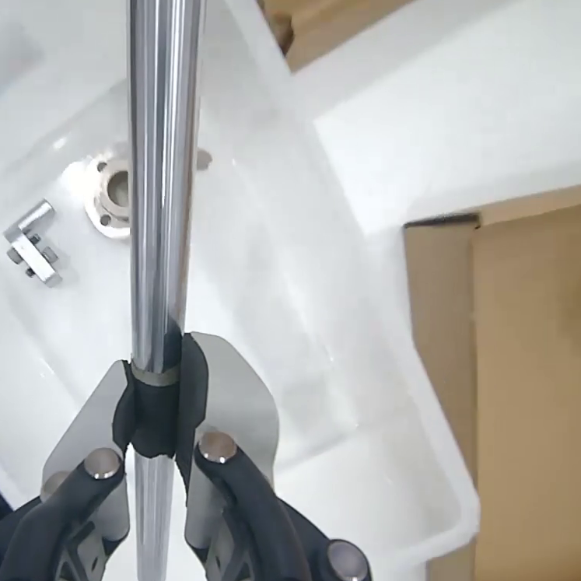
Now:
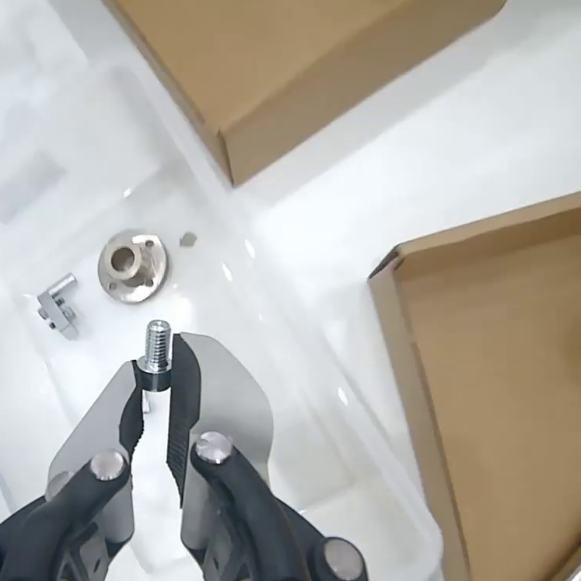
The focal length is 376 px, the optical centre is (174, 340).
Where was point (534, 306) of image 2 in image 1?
[548, 260]
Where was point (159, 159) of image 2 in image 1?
hidden
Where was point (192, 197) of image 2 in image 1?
[209, 105]
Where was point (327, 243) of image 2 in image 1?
[366, 179]
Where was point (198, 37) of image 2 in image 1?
out of view
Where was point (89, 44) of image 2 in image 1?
out of view
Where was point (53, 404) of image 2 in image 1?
[40, 362]
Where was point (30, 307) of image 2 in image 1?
out of view
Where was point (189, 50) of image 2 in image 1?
out of view
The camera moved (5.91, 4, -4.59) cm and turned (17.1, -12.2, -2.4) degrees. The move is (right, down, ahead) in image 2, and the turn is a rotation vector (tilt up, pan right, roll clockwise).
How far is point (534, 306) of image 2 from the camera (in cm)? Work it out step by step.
Match in image 1: (548, 260)
Lens distortion: too large to triangulate
Depth ≈ 21.6 cm
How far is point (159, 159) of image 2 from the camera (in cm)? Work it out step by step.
Match in image 1: hidden, so can't triangulate
Depth ≈ 28.4 cm
